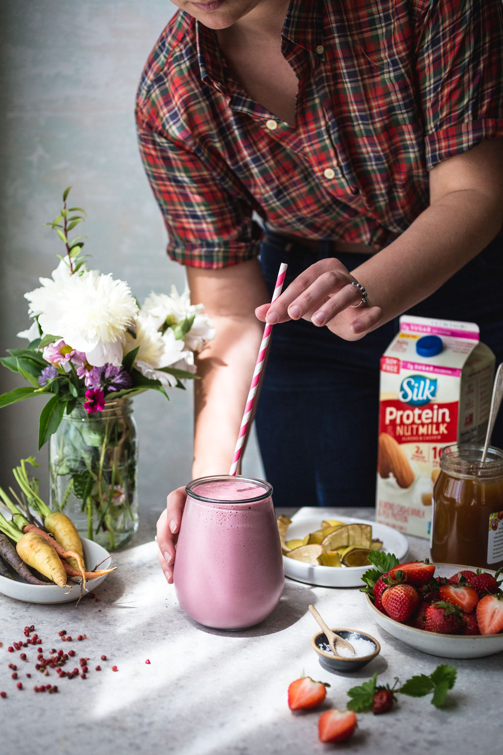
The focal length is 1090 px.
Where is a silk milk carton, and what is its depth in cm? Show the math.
Pixel: (427, 413)
Edge pixels: (396, 528), (451, 321)
Size in the image = √((451 − 396)² + (528 − 321)²) = 214 px
Real size ≈ 21.4 cm
Distance = focal length × real size ÷ size in the image = 1090 × 21.4 ÷ 214 = 109.0 cm
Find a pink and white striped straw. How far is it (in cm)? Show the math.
Pixel: (255, 377)
Edge pixels: (233, 476), (283, 262)
Size in the image = √((283 − 233)² + (476 − 262)²) = 220 px
Real size ≈ 18.5 cm
Distance = focal length × real size ÷ size in the image = 1090 × 18.5 ÷ 220 = 91.7 cm
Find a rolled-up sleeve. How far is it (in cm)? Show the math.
Pixel: (196, 204)
Edge pixels: (136, 113), (238, 263)
Size in the image = √((238 − 136)² + (263 − 113)²) = 181 px
Real size ≈ 20.1 cm
Distance = focal length × real size ÷ size in the image = 1090 × 20.1 ÷ 181 = 121.0 cm
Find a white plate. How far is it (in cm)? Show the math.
Pixel: (333, 572)
Edge pixels: (283, 557), (408, 545)
Size in the image = √((408 − 283)² + (557 − 545)²) = 126 px
Real size ≈ 11.7 cm
Distance = focal length × real size ÷ size in the image = 1090 × 11.7 ÷ 126 = 101.2 cm
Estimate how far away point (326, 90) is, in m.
1.091
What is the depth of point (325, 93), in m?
1.092
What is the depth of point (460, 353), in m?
1.072
